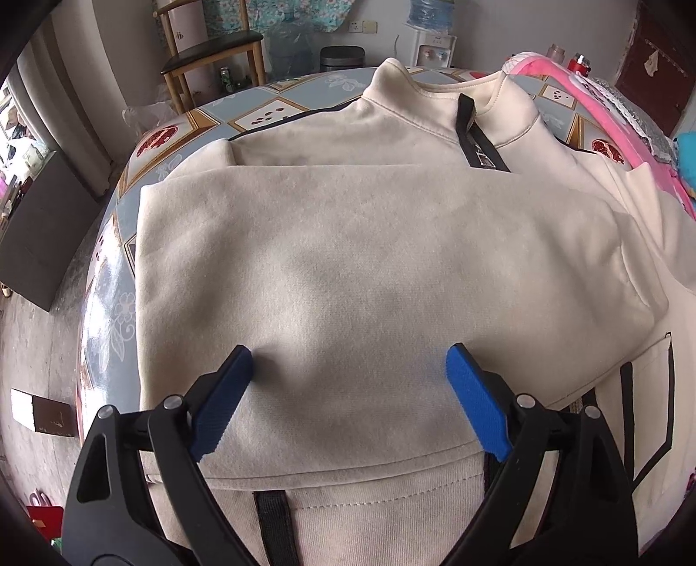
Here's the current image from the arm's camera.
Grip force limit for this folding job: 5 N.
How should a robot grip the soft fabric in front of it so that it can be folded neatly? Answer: Pinch the edges gently
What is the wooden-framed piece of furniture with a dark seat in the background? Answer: A chair
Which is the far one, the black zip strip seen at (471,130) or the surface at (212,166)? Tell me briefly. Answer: Probably the black zip strip seen at (471,130).
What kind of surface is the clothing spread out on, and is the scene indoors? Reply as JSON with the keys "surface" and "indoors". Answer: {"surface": "table", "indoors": true}
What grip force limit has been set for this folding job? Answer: The grip force limit is set to 5 N.
